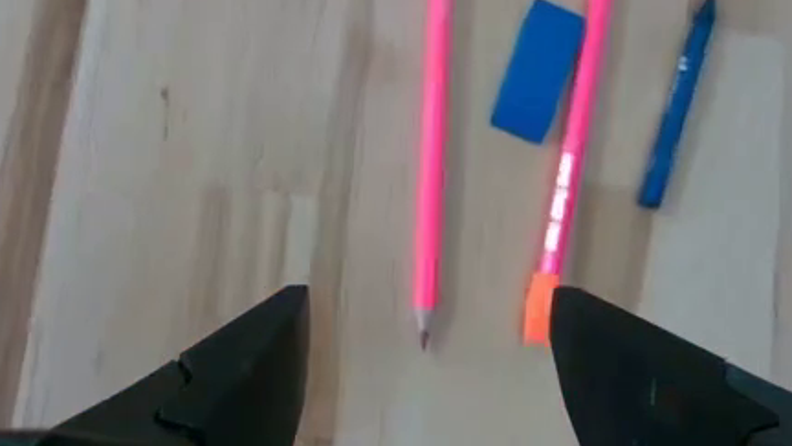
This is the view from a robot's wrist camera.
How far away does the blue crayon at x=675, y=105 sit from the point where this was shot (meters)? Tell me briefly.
From the lens, the blue crayon at x=675, y=105 is about 0.223 meters away.
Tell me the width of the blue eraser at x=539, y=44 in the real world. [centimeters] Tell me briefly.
The breadth of the blue eraser at x=539, y=44 is about 2.4 centimeters.
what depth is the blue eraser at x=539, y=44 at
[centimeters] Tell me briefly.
From the lens, the blue eraser at x=539, y=44 is about 21.9 centimeters away.
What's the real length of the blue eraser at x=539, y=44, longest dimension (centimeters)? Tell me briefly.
The longest visible dimension of the blue eraser at x=539, y=44 is 5.2 centimeters.
